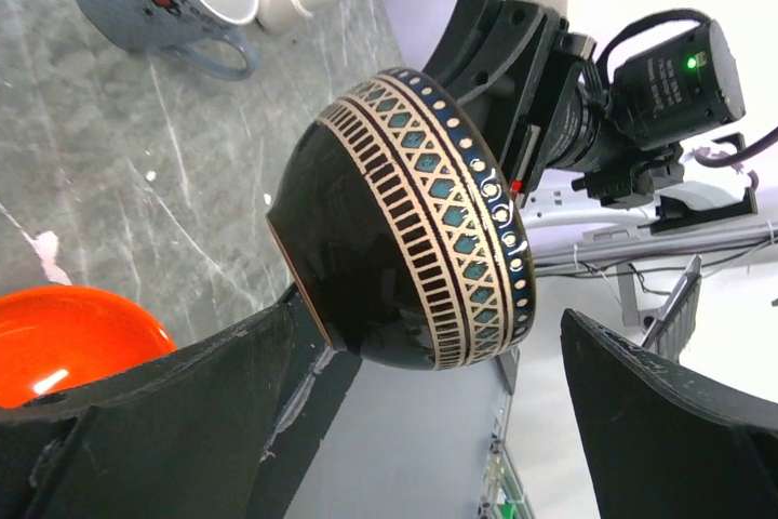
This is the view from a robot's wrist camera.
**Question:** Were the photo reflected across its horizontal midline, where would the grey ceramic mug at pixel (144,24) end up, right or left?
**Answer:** Left

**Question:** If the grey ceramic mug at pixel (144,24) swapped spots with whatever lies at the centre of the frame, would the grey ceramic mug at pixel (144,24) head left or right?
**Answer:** Right

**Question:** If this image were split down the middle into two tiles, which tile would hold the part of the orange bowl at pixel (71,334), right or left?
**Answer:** Left

